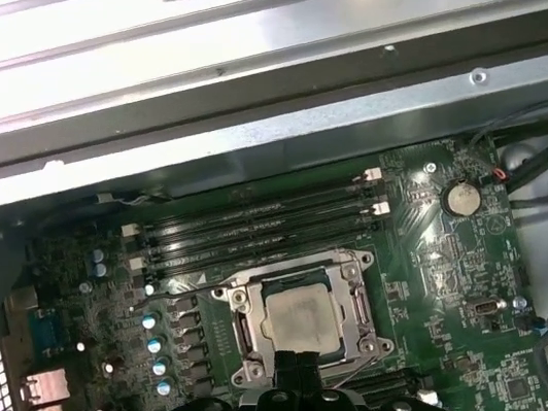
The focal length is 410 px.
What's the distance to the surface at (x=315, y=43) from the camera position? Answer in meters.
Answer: About 0.287 meters.
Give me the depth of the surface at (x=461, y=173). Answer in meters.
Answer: About 0.258 meters.
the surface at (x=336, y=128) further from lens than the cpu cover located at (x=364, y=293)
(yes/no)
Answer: No.
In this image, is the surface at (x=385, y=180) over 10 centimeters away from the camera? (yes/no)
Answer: Yes.
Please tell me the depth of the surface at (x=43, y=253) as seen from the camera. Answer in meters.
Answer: About 0.255 meters.
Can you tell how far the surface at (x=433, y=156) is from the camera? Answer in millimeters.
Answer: About 258 millimeters.
